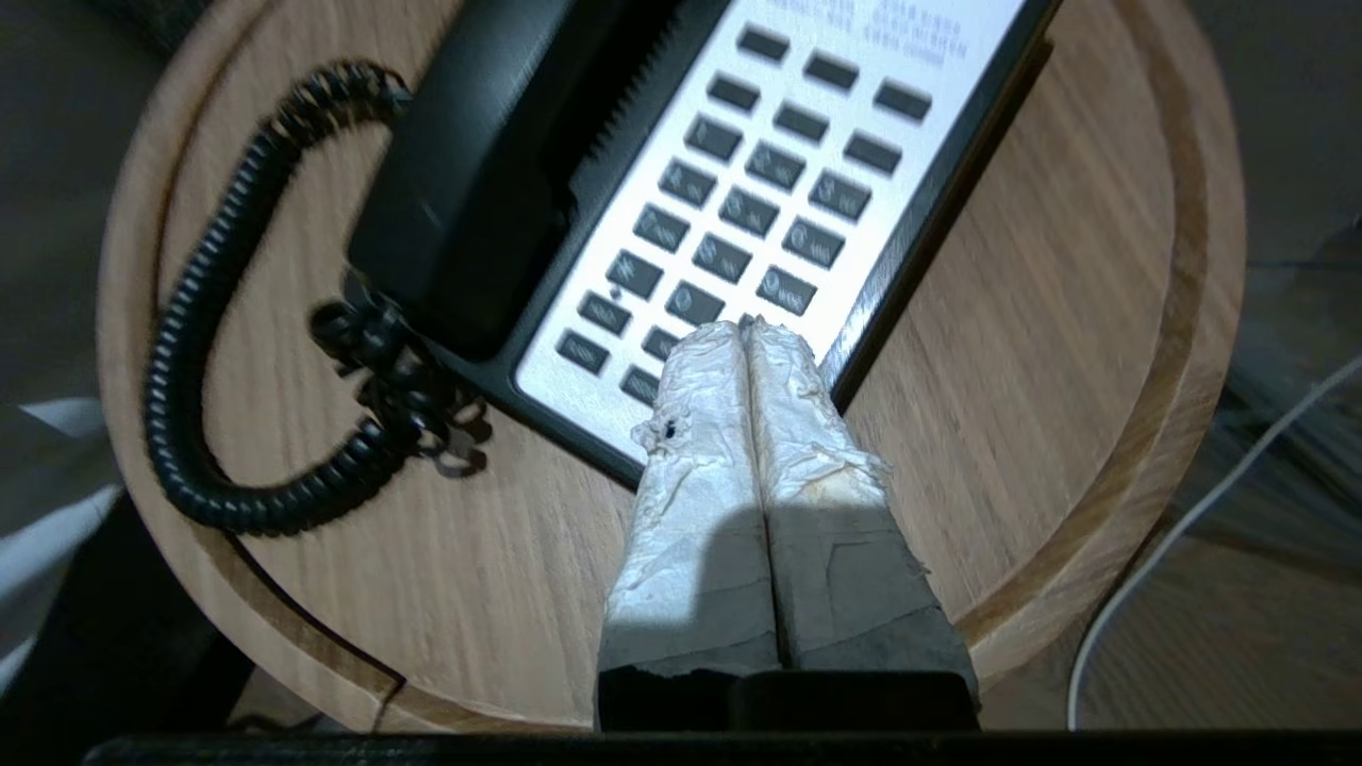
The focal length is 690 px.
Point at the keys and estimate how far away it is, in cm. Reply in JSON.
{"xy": [746, 202], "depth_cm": 19.1}
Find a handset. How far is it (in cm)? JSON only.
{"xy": [501, 159], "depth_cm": 17.4}
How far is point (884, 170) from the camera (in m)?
0.185
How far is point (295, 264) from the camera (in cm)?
25.1
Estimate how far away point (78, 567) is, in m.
0.492
